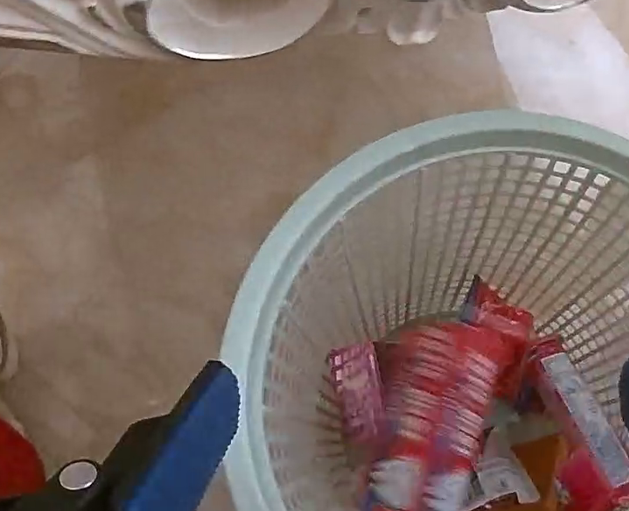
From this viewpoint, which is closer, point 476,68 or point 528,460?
point 528,460

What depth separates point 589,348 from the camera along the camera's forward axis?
32.6cm

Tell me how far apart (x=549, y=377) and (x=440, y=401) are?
8.5 centimetres

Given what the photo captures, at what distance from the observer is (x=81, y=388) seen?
0.431m

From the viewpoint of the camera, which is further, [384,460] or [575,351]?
[575,351]

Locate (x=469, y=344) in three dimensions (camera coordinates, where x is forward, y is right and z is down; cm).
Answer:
(28.3, 8.4, 4.9)

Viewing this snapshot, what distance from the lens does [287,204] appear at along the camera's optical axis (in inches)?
18.91

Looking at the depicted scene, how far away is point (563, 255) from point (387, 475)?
163 millimetres

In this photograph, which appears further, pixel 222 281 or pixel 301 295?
pixel 222 281

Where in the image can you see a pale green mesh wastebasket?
(288, 271)

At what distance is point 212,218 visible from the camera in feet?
1.573

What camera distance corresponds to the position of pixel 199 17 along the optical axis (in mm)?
166

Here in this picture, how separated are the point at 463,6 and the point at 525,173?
0.099 metres

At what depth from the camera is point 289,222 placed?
21.4cm

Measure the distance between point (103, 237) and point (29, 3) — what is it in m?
0.356

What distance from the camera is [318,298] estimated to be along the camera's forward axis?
25.4 cm

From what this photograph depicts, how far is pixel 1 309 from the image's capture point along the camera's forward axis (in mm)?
459

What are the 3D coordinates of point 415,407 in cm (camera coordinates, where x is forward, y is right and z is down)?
(26.5, 4.9, 7.8)
